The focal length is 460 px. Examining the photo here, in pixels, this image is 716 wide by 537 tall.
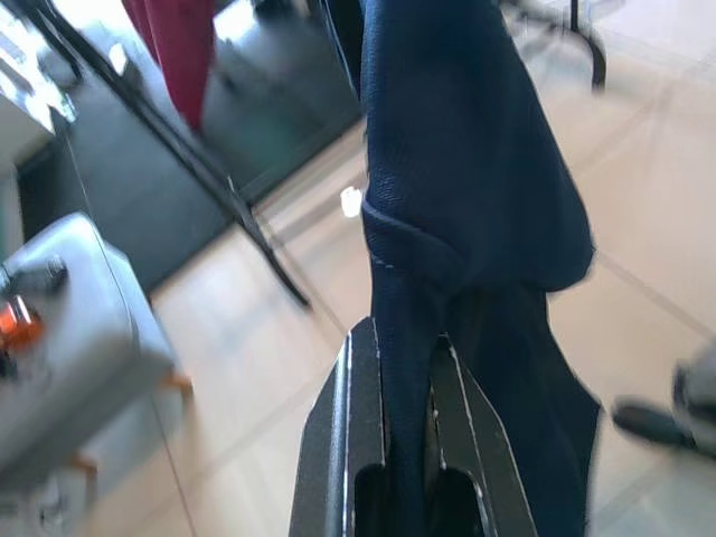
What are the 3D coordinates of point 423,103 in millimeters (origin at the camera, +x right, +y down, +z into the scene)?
(11, -30, 84)

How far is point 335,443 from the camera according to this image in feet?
0.21

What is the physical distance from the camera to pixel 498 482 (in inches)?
2.38

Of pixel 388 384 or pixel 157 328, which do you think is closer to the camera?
pixel 388 384

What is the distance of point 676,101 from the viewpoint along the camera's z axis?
1.11 metres

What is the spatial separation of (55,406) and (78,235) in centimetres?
43.0

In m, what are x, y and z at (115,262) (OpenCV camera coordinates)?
(-0.634, -0.014, 1.172)

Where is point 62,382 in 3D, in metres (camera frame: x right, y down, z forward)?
(-0.597, 0.228, 0.903)

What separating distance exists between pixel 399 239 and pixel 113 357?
1001mm

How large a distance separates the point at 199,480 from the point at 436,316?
3.792ft

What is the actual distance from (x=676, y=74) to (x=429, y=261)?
1393 mm

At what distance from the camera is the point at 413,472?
0.07 meters

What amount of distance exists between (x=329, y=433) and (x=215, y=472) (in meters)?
1.13

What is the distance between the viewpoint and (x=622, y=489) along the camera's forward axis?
2.652 feet

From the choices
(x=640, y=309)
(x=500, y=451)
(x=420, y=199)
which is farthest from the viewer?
(x=640, y=309)

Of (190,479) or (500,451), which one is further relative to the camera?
(190,479)

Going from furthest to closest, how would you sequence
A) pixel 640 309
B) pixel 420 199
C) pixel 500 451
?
pixel 640 309 > pixel 420 199 > pixel 500 451

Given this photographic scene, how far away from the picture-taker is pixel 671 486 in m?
0.79

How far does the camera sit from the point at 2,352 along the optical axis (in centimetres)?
94.1

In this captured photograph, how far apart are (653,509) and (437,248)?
3.126 feet

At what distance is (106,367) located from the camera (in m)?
0.92

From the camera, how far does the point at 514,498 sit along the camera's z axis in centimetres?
5.9

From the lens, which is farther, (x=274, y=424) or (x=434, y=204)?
(x=274, y=424)
